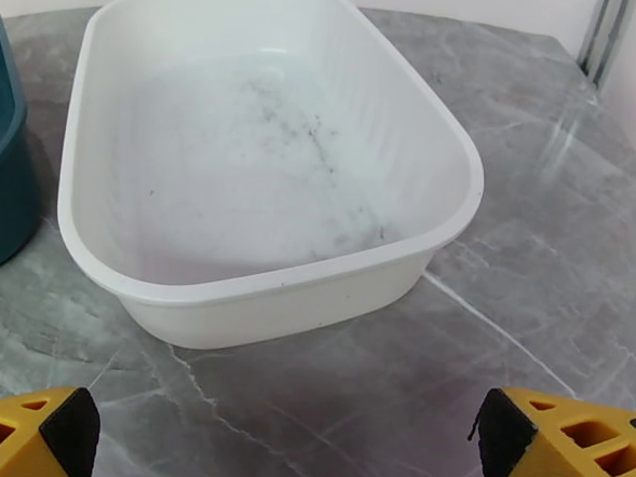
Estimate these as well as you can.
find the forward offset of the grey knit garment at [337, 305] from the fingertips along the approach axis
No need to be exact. I can't tell, because I don't see any grey knit garment.
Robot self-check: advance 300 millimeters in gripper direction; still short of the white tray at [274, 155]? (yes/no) No
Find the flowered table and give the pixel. I can't spot any flowered table.
